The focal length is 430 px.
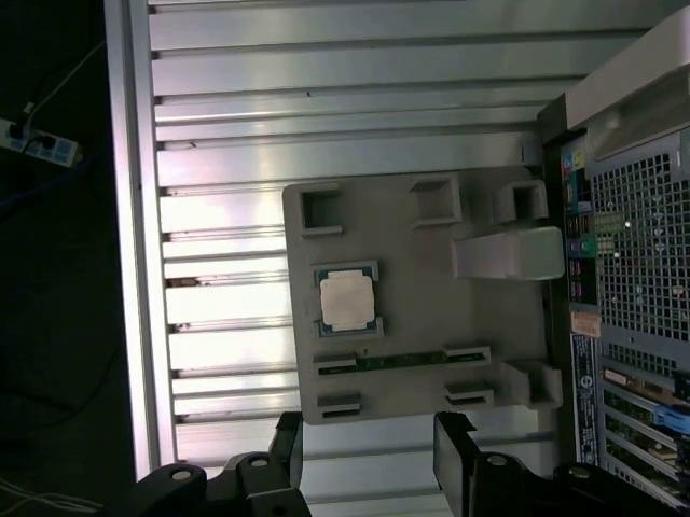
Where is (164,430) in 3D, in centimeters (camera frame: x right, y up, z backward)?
(-15.5, -14.4, -36.8)

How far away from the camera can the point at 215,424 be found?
37.2 cm

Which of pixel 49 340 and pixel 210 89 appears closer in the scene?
pixel 210 89

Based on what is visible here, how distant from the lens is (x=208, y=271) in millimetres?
371

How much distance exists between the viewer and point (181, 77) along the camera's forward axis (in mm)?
368

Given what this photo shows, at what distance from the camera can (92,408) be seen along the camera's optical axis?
1.167 meters

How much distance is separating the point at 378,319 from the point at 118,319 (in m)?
1.040

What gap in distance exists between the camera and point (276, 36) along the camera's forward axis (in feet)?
1.214

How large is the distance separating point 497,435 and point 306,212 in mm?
259

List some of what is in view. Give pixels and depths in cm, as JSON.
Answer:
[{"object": "grey holder plate", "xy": [432, 322], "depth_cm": 36.9}, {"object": "cpu", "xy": [347, 299], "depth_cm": 35.2}]

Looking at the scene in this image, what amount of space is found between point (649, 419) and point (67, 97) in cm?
142.1

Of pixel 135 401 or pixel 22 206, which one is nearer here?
pixel 135 401

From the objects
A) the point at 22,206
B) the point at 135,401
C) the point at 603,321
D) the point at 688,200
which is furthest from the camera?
the point at 22,206

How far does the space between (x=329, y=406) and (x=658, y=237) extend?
25.7cm

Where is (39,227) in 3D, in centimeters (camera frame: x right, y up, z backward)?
(-82.9, 10.1, -115.3)

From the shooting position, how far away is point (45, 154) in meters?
1.143

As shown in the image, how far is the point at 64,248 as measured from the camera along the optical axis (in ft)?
3.793

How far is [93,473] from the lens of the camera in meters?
1.170
